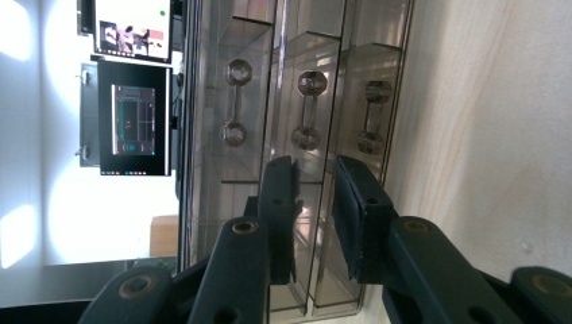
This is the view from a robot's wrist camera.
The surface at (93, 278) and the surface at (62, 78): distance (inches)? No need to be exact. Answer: Approximately 90 in
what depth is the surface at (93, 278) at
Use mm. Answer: Approximately 3402 mm
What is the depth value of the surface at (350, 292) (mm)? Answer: Approximately 170 mm
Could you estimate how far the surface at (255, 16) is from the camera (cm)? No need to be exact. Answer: Approximately 12 cm
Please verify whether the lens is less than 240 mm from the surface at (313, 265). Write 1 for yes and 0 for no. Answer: 1
